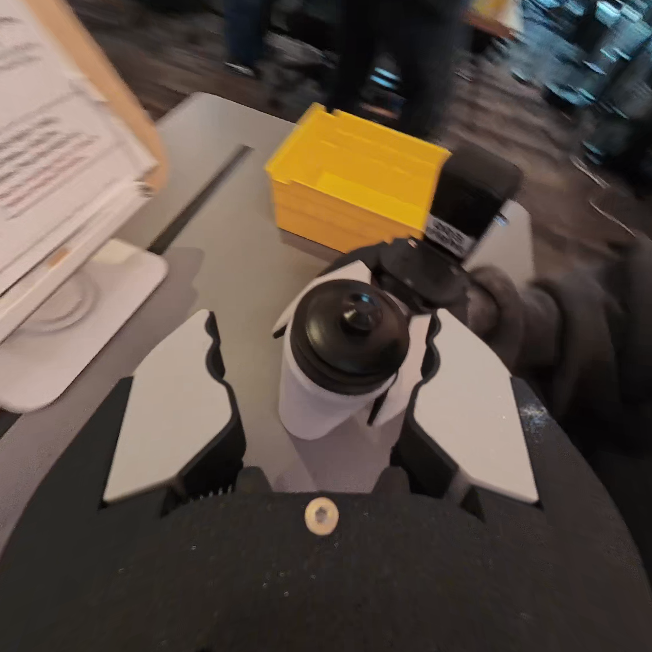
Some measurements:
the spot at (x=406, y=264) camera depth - 0.22 meters
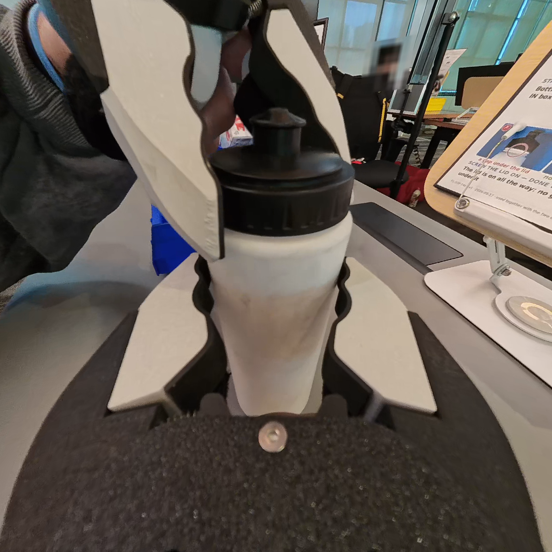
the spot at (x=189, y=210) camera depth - 0.07 meters
